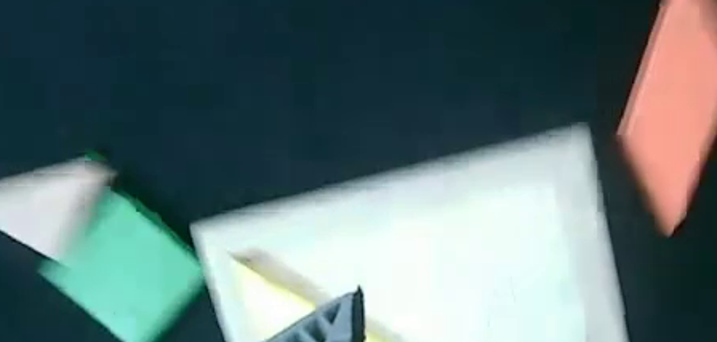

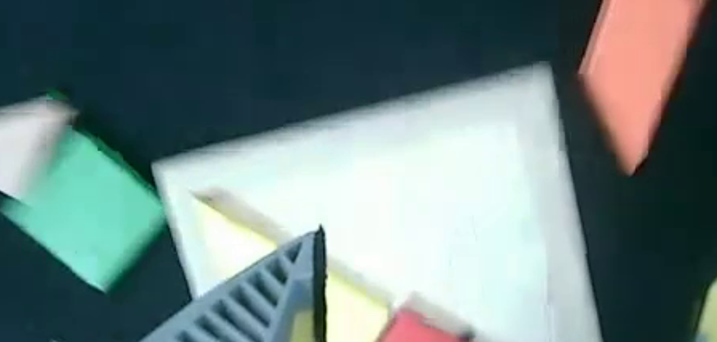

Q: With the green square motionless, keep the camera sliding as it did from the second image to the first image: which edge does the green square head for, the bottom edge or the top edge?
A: the bottom edge
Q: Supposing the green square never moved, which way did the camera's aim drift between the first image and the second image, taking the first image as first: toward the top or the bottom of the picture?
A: the bottom
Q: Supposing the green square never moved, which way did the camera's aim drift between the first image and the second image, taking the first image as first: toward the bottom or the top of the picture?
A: the bottom
